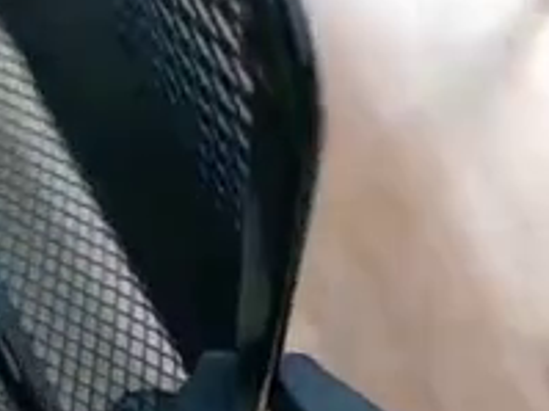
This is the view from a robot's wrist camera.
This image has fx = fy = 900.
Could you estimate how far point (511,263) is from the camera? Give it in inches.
7.5 inches

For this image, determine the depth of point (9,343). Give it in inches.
6.8 inches

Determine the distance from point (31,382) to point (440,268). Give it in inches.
3.4 inches

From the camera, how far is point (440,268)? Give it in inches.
7.4 inches

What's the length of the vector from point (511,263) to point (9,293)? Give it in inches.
4.1 inches

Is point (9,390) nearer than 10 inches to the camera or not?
Yep

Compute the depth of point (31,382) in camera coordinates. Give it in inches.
6.7 inches

